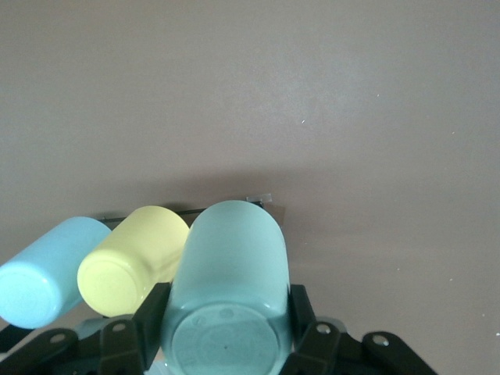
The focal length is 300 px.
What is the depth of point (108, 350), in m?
0.10
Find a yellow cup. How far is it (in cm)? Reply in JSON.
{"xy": [132, 261], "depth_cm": 22.1}
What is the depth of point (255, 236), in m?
0.17
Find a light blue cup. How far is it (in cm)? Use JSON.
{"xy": [46, 269], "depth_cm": 23.1}
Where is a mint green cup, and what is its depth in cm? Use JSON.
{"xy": [226, 290], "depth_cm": 12.9}
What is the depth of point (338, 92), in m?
0.34
